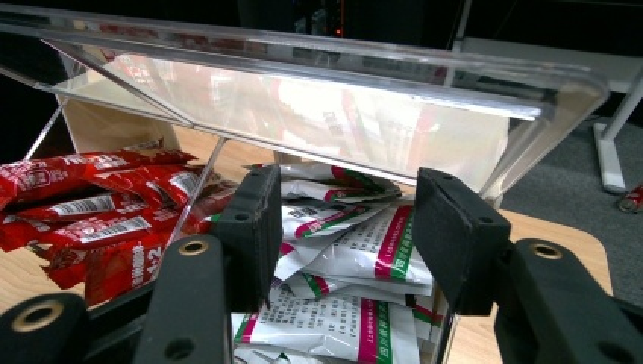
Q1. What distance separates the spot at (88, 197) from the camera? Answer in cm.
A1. About 18.1 centimeters

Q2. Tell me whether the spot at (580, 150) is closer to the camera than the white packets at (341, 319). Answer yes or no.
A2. No

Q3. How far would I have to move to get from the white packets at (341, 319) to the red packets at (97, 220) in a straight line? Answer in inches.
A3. About 5.1 inches

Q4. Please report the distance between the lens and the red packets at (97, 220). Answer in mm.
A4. About 164 millimeters

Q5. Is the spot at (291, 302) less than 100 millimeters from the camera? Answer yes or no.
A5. No

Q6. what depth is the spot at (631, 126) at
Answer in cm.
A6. About 162.4 centimeters

